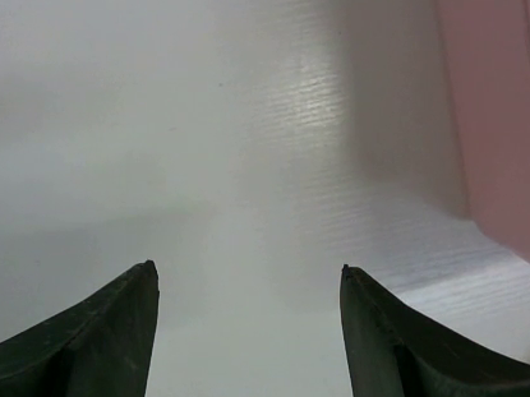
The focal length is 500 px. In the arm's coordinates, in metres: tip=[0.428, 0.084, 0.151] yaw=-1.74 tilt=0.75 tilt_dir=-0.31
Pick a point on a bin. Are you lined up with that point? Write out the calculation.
Bin: at (525, 100)
Going straight down, the gripper lands at: (230, 215)
Gap right in the picture ≈ 0.116 m
Gap up in the picture ≈ 0.057 m
Picture right, in the arm's axes = (cos(yaw), sin(yaw)) = (cos(-1.74), sin(-1.74)) = (-0.168, -0.986)
Picture up, in the arm's axes = (-sin(yaw), cos(yaw)) = (0.986, -0.168)
Move = gap right × picture right + gap up × picture up = 0.116 × (-0.168, -0.986) + 0.057 × (0.986, -0.168) = (0.037, -0.124) m
New position = tip + move = (0.428, 0.084) + (0.037, -0.124) = (0.465, -0.040) m
Length of the move = √(0.037² + (-0.124)²) = 0.129 m
Lined up (within 0.02 m)? 0.129 ≥ 0.02, so no
